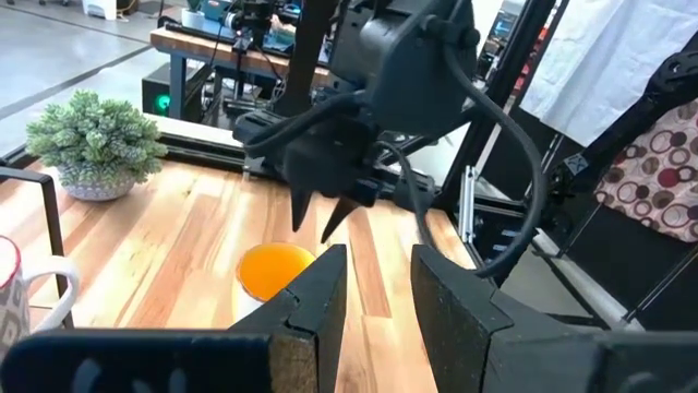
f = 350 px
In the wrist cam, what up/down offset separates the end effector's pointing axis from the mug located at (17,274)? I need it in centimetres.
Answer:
Down 6.1 cm
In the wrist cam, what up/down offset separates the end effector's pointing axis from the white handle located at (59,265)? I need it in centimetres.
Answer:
Down 6.7 cm
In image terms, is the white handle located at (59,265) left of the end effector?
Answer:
Yes
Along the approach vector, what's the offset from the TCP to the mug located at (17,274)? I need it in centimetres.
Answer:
~8.8 cm
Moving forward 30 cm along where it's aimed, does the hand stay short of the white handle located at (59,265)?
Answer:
No
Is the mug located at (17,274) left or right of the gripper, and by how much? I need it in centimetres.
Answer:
Left 21.5 cm
